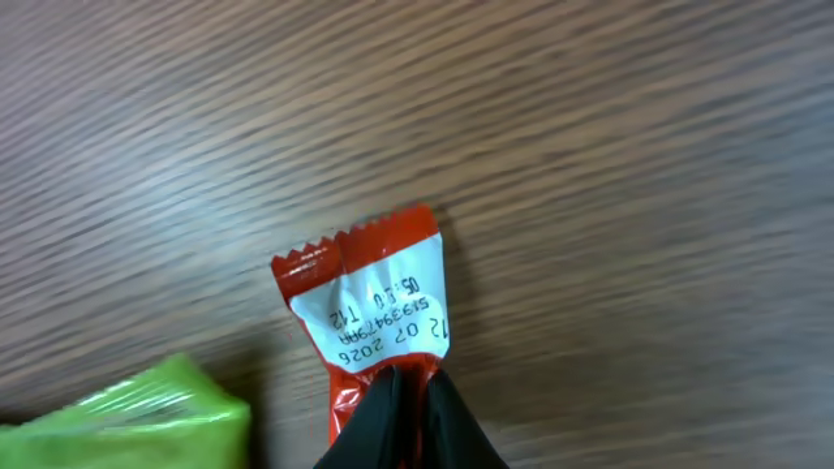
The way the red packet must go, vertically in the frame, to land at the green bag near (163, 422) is down.
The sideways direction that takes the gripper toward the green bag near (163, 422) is left.
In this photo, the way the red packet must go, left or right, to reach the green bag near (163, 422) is left.
